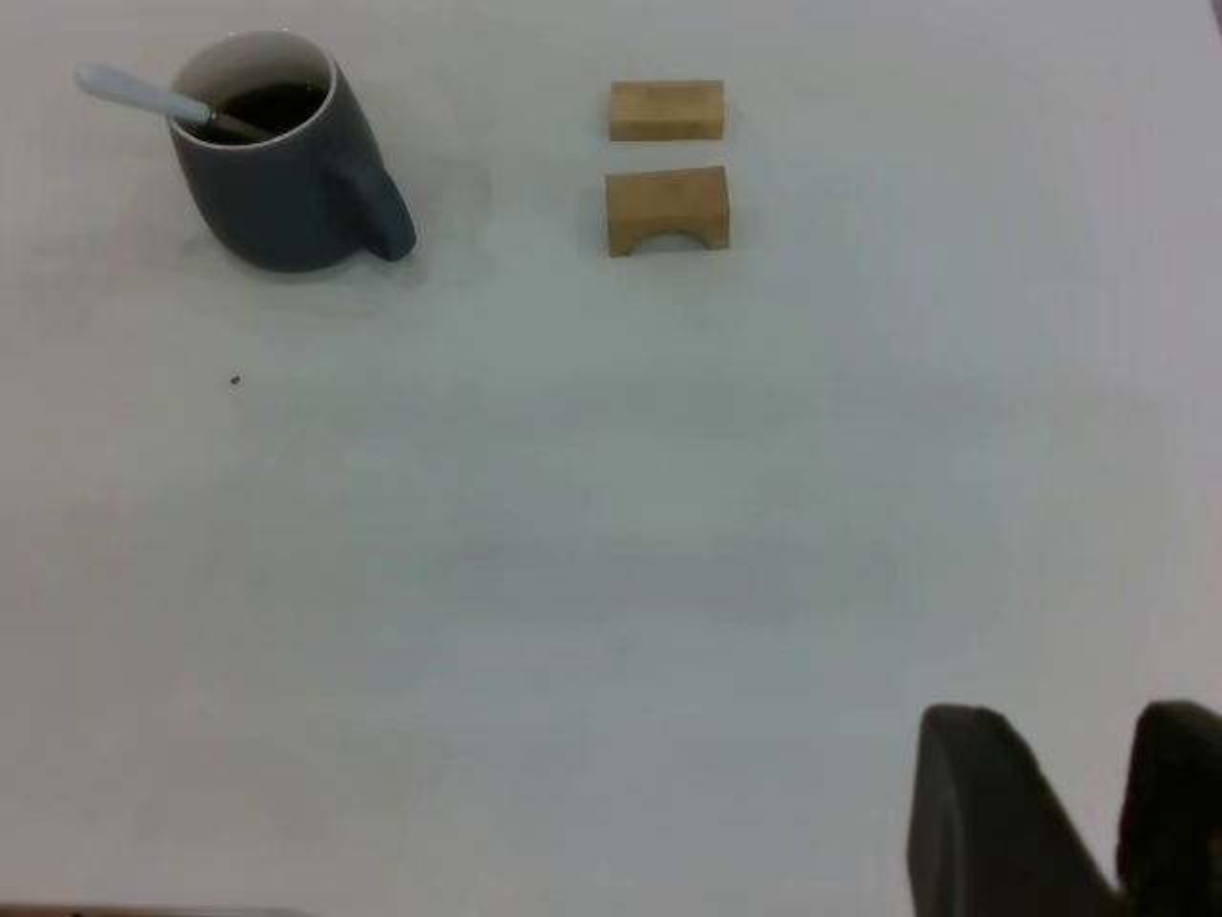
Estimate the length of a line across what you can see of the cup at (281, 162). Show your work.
Actual size ≈ 8.8 cm
Endpoints: (195, 202), (367, 123)
Size in pixels = sqrt((367 - 195)^2 + (202 - 123)^2) = 189 px
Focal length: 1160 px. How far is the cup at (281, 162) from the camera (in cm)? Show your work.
Distance from the camera = focal length * actual size / size in pixels = 1160 * 8.8 / 189 = 54.0 cm
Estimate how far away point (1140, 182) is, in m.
0.596
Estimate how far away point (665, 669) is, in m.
0.479
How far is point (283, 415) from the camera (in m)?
0.548
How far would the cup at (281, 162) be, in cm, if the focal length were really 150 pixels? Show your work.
Distance from the camera = focal length * actual size / size in pixels = 150 * 8.8 / 189 = 7.0 cm
